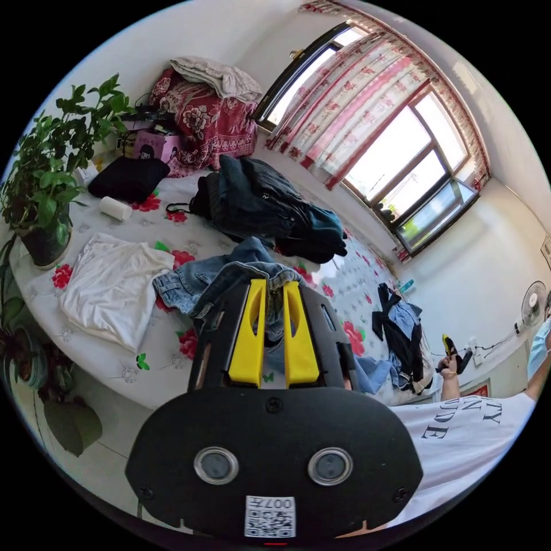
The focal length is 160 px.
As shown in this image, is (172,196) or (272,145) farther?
(272,145)

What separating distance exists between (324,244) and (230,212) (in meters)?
0.472

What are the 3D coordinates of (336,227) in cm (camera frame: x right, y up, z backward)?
(27.8, 24.8, -69.8)

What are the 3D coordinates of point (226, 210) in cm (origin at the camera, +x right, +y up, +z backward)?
(-15.2, 21.1, -45.0)

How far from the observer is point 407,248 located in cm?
171.1

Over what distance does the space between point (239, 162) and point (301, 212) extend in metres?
0.294

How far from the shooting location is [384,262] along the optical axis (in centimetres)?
208.8

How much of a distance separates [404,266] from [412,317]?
1.436 m

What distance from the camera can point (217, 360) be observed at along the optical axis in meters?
0.065

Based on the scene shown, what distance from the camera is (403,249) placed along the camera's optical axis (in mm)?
1878

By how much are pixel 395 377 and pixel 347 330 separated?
44.6cm

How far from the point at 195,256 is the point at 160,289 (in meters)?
0.158

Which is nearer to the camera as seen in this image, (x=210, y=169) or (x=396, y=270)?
(x=210, y=169)

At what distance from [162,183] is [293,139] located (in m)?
1.262

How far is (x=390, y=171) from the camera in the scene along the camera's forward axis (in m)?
1.457

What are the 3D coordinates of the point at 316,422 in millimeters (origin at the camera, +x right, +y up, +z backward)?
(13, -47, -41)

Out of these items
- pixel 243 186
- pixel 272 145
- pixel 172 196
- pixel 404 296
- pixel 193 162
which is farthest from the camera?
pixel 404 296

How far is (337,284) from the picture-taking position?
83.9 centimetres

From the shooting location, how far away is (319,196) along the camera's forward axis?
1597 mm

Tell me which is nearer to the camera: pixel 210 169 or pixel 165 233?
pixel 165 233

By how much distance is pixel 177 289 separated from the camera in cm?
35.8

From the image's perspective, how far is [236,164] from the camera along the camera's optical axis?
1.465ft

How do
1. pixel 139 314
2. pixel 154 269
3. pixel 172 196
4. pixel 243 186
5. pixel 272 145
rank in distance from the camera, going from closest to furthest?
pixel 139 314, pixel 154 269, pixel 243 186, pixel 172 196, pixel 272 145
